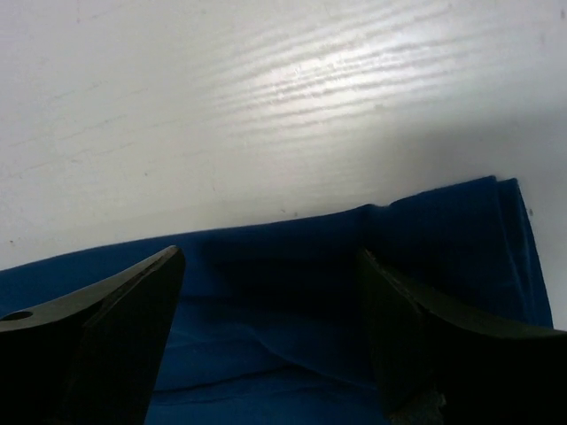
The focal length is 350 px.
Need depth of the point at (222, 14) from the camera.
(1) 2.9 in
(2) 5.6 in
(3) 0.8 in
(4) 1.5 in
(2) 5.6 in
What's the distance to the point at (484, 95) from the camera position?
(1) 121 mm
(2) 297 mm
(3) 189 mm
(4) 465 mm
(1) 121 mm
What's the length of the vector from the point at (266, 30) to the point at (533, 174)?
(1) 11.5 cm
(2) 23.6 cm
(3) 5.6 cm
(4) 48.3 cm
(1) 11.5 cm
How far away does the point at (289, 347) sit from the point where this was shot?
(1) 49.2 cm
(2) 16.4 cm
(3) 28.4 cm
(2) 16.4 cm
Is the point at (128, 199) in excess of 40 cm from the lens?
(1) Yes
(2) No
(2) No
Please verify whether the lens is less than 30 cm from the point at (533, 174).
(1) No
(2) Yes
(2) Yes
